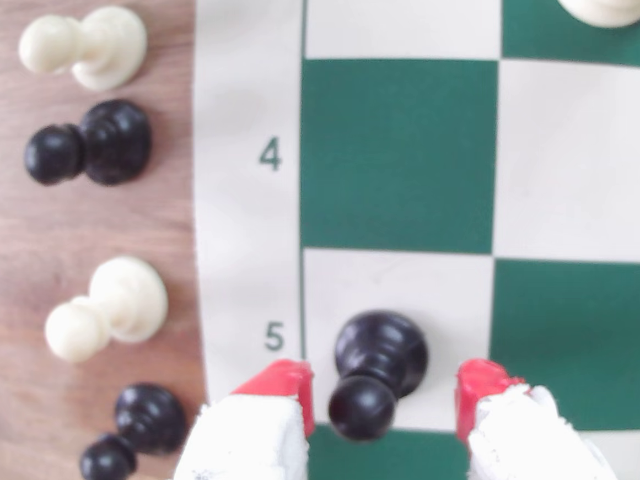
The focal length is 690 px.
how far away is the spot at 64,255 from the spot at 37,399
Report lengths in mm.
43 mm
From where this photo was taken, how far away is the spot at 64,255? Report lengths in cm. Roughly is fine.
15 cm
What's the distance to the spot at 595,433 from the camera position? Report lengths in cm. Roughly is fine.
13 cm
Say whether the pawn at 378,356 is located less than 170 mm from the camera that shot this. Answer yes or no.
Yes
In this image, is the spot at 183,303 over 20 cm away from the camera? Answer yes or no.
No
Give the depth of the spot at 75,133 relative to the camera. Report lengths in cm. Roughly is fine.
12 cm
